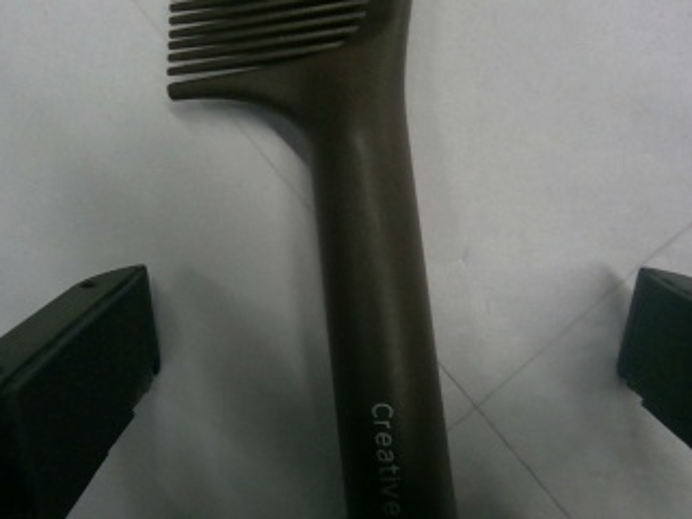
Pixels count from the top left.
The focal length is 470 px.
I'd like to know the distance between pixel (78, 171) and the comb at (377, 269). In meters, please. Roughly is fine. 0.07
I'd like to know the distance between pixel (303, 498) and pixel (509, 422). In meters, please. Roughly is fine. 0.04
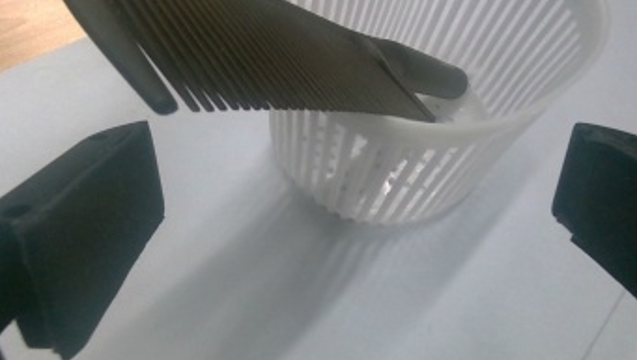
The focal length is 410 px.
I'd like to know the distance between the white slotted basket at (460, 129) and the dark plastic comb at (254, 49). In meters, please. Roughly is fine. 0.06
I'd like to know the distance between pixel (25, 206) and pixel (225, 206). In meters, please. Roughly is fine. 0.14
